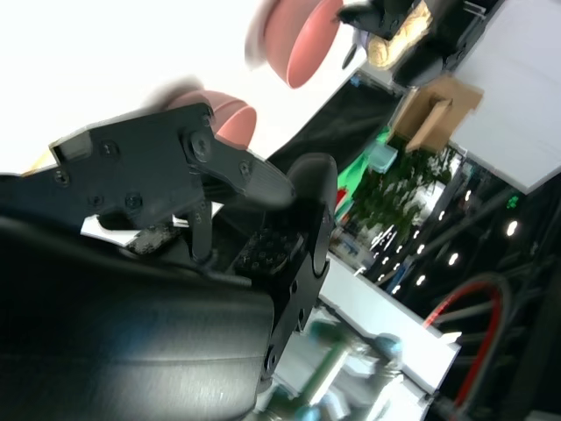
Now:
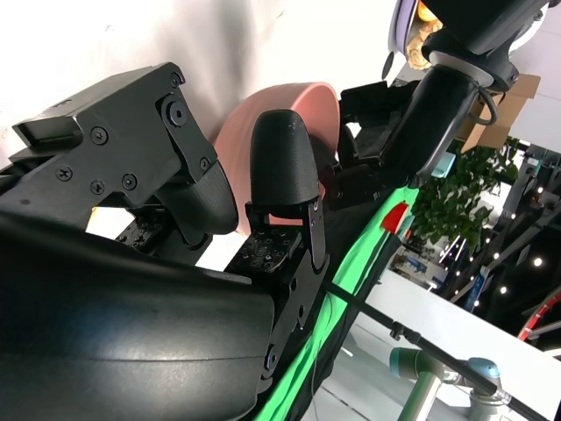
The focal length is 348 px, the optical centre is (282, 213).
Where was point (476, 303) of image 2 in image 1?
[397, 288]
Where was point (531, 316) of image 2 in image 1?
[440, 303]
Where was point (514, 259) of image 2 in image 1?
[435, 253]
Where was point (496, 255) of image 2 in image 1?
[421, 247]
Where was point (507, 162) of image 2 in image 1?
[446, 163]
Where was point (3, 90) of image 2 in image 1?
out of view
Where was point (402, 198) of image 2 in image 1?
[344, 183]
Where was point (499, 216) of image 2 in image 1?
[430, 212]
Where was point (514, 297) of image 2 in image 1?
[429, 286]
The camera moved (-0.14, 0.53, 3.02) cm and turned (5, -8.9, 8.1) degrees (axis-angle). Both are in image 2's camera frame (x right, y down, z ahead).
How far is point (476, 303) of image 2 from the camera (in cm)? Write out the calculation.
Match in image 1: (397, 288)
Lens distortion: small
Corrected for the turn = (397, 288) rotated by (-5, 8.9, -8.1) degrees = (477, 304)
Shift in x = 477 − 476 = 1 px, too small to triangulate
Estimated depth ≈ 481.9 cm
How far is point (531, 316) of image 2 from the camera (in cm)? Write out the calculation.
Match in image 1: (440, 303)
Lens distortion: small
Corrected for the turn = (440, 303) rotated by (-5, 8.9, -8.1) degrees = (531, 316)
Shift in x = 531 − 531 = 0 px, too small to triangulate
Estimated depth ≈ 424.6 cm
